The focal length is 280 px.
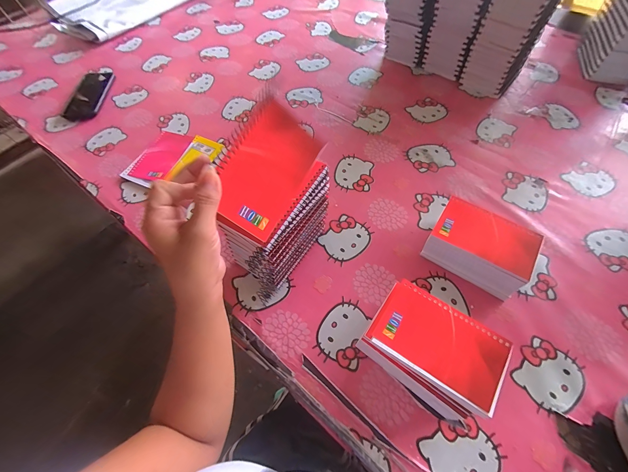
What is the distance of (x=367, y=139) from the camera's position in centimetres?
57.3

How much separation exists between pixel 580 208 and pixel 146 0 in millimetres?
1276

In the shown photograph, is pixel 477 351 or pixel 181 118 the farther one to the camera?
pixel 181 118

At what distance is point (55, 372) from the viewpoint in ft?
4.145

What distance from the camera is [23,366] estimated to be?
122.3 centimetres

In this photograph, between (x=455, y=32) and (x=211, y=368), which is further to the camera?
(x=455, y=32)

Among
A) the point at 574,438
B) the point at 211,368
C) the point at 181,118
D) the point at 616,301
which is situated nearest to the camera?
the point at 211,368

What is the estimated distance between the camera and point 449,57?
632 millimetres

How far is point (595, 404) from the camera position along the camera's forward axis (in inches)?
13.30

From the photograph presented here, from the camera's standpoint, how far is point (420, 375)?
297 millimetres

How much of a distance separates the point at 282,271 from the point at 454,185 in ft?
1.147

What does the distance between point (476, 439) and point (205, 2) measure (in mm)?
1308

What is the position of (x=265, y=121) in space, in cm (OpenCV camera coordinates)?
(-4.9, -11.7, 28.6)

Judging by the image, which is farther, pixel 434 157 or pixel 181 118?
pixel 181 118

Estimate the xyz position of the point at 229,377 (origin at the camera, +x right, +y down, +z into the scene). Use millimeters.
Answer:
(-96, 160, 316)

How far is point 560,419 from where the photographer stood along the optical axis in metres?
0.332

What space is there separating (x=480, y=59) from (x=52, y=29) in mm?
1219

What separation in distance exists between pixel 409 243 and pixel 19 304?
1869 millimetres

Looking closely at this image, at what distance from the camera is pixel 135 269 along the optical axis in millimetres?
1433

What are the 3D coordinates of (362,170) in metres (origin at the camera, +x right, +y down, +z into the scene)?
(0.093, -0.125, 0.534)

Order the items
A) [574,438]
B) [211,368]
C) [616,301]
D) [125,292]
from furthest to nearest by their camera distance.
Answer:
[125,292] > [616,301] > [574,438] > [211,368]

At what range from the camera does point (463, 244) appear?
388 millimetres

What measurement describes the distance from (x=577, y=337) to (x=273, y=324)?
41.0 cm
